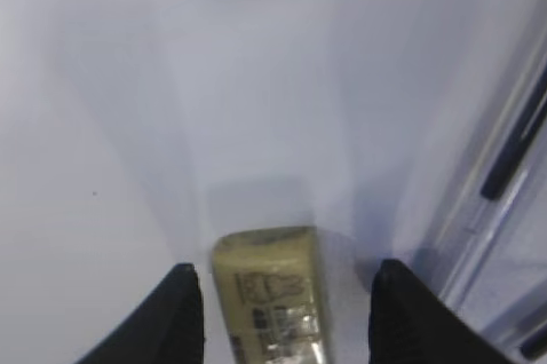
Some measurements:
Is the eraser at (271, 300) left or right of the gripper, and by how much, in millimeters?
2 to the left
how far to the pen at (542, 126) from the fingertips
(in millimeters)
61
